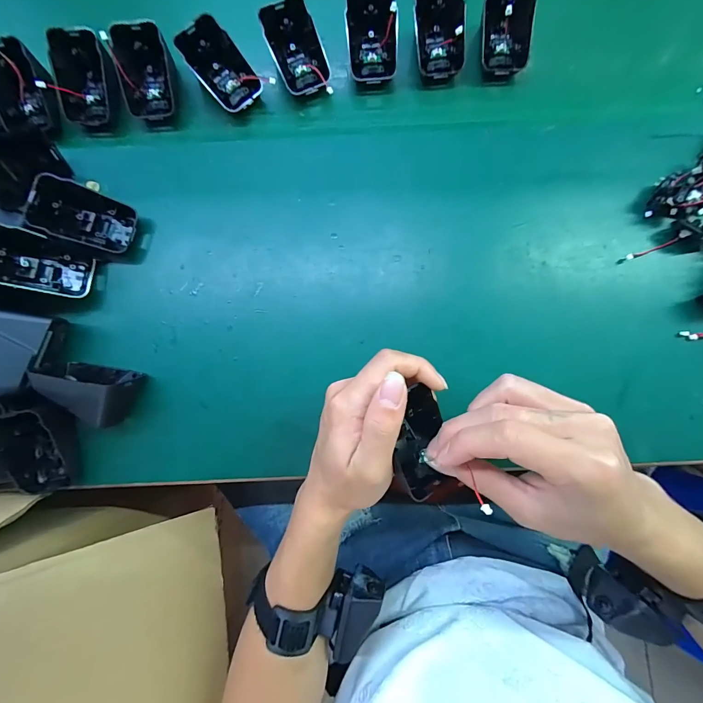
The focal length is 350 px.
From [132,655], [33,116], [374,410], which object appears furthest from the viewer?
[33,116]

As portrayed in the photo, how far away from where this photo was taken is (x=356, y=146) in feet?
1.036

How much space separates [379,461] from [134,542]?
0.779 feet

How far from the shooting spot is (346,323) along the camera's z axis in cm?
29.6

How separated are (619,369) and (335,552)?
272 millimetres

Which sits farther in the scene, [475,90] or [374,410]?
[475,90]

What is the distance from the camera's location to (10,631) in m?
0.232

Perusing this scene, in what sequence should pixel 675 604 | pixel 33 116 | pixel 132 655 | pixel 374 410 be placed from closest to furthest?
pixel 374 410 → pixel 675 604 → pixel 132 655 → pixel 33 116

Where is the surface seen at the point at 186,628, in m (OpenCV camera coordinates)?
(-0.146, 0.245, 0.315)

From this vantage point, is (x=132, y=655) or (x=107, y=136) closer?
(x=132, y=655)

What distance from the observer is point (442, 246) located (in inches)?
11.84

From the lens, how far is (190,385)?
0.296 m

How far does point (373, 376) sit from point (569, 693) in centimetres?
29.0

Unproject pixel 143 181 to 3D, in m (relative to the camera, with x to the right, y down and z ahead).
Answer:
(-0.186, -0.153, 0.315)

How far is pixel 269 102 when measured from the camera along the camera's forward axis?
0.328 metres

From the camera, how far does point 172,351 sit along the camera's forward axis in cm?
29.9

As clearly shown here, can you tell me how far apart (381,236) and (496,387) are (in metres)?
0.167

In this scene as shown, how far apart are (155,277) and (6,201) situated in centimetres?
11.5

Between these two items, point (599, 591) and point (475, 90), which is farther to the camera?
point (475, 90)

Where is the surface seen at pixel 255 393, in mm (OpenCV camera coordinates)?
(-81, 35, 294)

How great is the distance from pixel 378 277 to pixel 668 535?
255mm

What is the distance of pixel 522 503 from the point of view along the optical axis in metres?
0.196

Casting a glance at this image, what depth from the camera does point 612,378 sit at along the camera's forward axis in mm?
280
